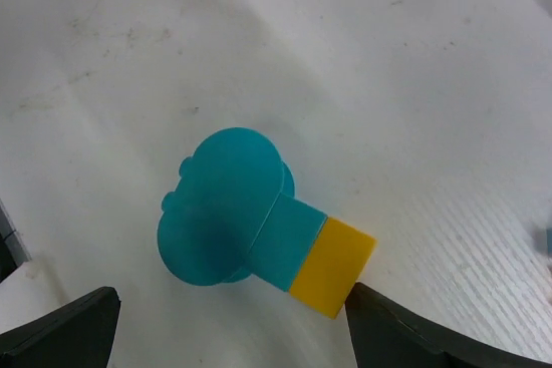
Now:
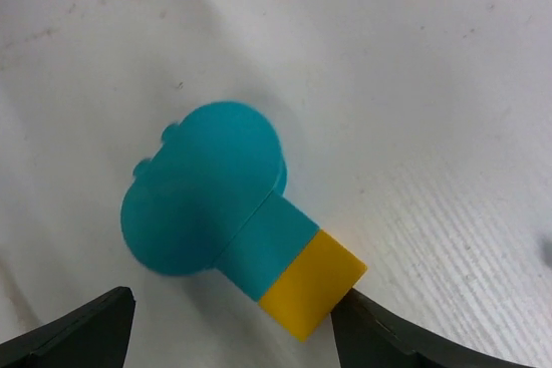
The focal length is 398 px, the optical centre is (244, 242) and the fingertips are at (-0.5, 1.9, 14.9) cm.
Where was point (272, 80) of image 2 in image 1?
[275, 103]
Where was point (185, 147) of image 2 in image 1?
[201, 171]
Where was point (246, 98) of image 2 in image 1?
[252, 123]
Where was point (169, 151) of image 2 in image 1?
[188, 178]
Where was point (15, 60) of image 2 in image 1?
[60, 100]
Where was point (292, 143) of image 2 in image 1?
[295, 155]
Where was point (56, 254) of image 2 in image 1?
[96, 260]
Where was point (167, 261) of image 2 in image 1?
[199, 271]
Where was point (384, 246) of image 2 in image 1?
[382, 240]
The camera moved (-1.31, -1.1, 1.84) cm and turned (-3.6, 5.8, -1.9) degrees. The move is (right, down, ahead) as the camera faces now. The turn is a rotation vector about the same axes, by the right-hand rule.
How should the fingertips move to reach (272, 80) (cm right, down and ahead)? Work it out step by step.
Match in image 1: (275, 103)
Lens distortion: small
With the camera's turn undone = (275, 103) rotated by (3.6, -5.8, 1.9) degrees = (240, 75)
Shift in x = 240 - 272 = -32 px
Pixels from centre = 240 - 244 = -4 px
Depth = (focal length * move right - pixels from centre * move ahead) / shift = (398 * (-1.31) - (-4) * 1.84) / (-32) = (-521.38 - (-7.36)) / (-32) = -514.02 / (-32) = 16.1 cm
Right of the camera = (x - centre x) * depth / focal length = (272 - 244) * 16.1 / 398 = 1.1 cm
Down from the camera = (y - centre y) * depth / focal length = (80 - 242) * 16.1 / 398 = -6.6 cm
Offset = (right, down, depth) - fingertips = (1.1, -6.6, 16.1) - (-0.5, 1.9, 14.9) = (1.6, -8.5, 1.2) cm
If I closed now, would that point be between the fingertips? no
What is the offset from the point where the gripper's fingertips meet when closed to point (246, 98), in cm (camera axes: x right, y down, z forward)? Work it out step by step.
Match in image 1: (252, 123)
Lens distortion: small
With the camera's turn undone = (252, 123) rotated by (3.6, -5.8, 1.9) degrees = (216, 94)
Shift in x = 216 - 246 = -30 px
Pixels from centre = 216 - 244 = -28 px
Depth = (focal length * move right - pixels from centre * move ahead) / shift = (398 * (-1.31) - (-28) * 1.84) / (-30) = (-521.38 - (-51.52)) / (-30) = -469.86 / (-30) = 15.7 cm
Right of the camera = (x - centre x) * depth / focal length = (246 - 244) * 15.7 / 398 = 0.1 cm
Down from the camera = (y - centre y) * depth / focal length = (98 - 242) * 15.7 / 398 = -5.7 cm
Offset = (right, down, depth) - fingertips = (0.1, -5.7, 15.7) - (-0.5, 1.9, 14.9) = (0.6, -7.6, 0.8) cm
If I closed now, would that point be between the fingertips? no
